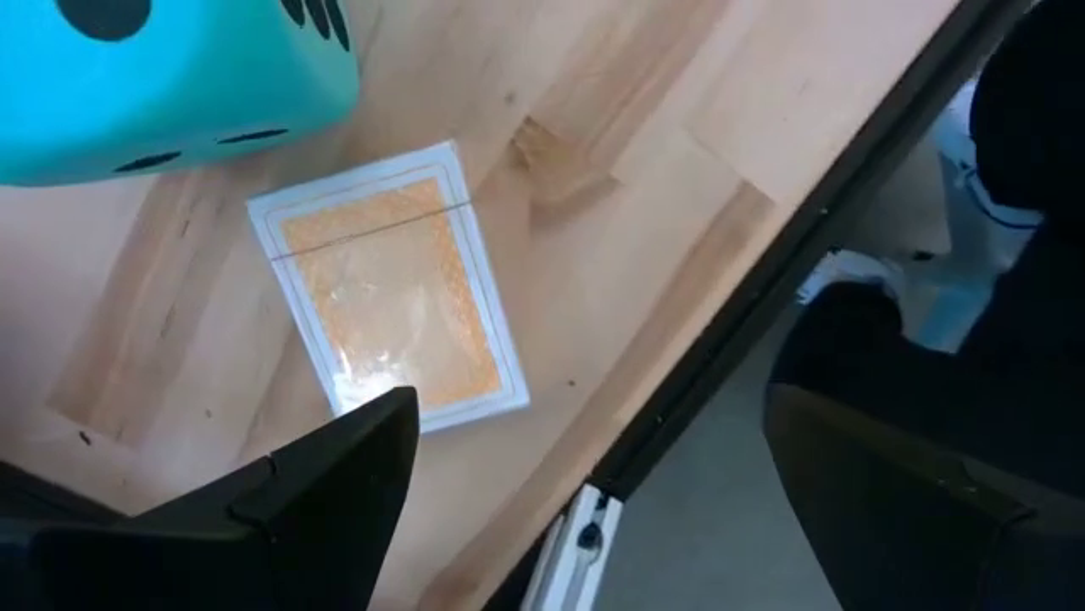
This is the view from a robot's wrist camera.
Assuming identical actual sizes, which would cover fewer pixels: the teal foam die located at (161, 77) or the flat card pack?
the flat card pack
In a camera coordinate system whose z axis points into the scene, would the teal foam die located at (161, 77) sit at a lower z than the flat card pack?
yes
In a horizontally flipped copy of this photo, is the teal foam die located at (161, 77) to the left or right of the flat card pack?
right
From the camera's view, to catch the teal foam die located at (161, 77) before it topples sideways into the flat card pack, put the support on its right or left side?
right
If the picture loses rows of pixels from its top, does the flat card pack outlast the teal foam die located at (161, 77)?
yes
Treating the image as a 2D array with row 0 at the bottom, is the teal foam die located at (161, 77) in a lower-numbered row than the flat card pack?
no
